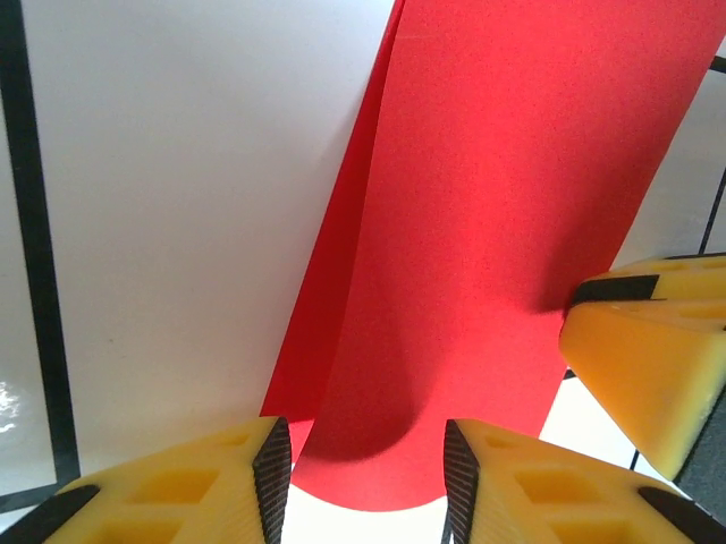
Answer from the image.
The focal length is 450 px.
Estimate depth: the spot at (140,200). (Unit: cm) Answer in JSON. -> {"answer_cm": 7.7}
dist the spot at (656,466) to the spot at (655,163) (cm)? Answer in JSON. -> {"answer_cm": 8.9}
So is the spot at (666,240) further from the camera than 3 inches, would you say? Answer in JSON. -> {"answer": true}
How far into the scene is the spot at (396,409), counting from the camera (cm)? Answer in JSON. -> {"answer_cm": 11.8}
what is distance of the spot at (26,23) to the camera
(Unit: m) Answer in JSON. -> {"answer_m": 0.064}
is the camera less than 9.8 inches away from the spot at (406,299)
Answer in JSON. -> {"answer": true}
